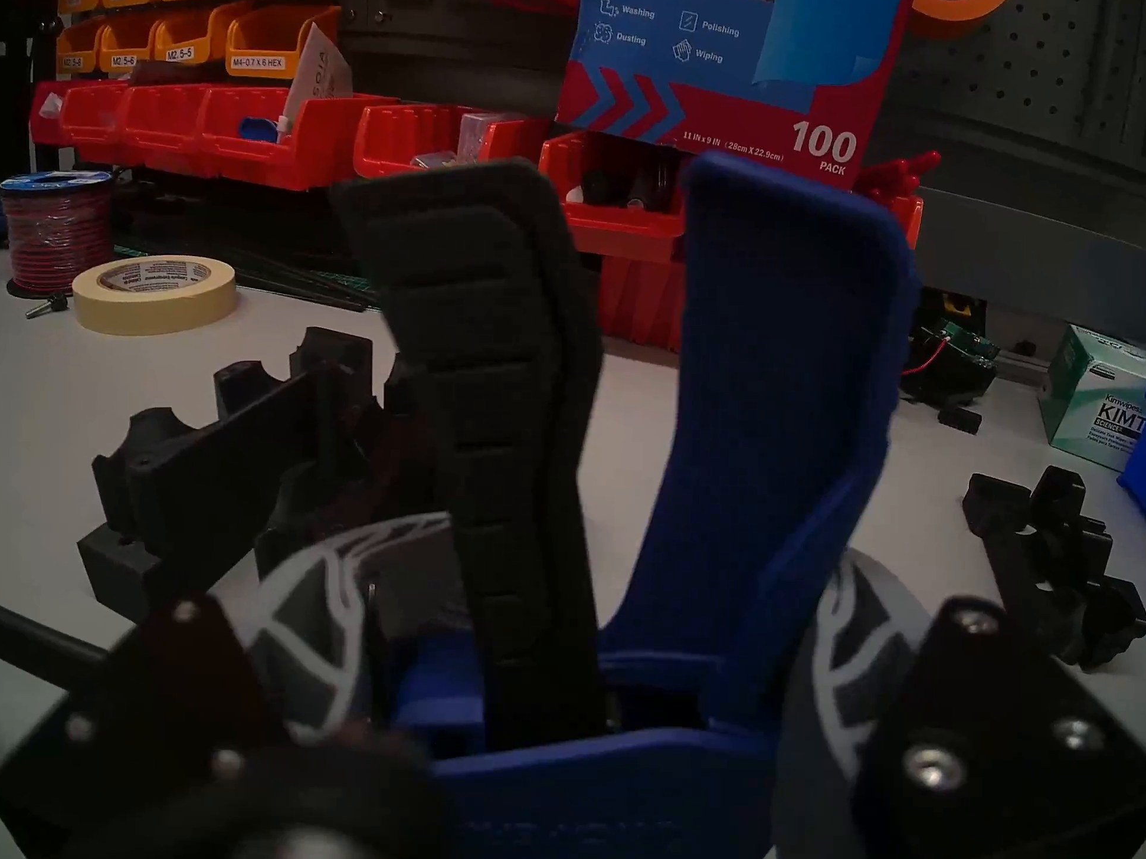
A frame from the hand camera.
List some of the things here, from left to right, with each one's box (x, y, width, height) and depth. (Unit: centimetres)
red wire spool: [0, 171, 114, 125], 37.7 cm
red plastic bin: [58, 80, 82, 86], 47.0 cm
beige masking tape roll: [73, 255, 164, 80], 36.0 cm
red plastic bin: [121, 84, 88, 92], 46.8 cm
red plastic bin: [199, 87, 196, 104], 44.4 cm
orange plastic bin: [225, 5, 114, 74], 53.9 cm
black plastic bracket: [336, 160, 269, 589], 7.7 cm
red plastic bin: [353, 104, 198, 74], 42.2 cm
red plastic bin: [539, 132, 146, 131], 37.6 cm

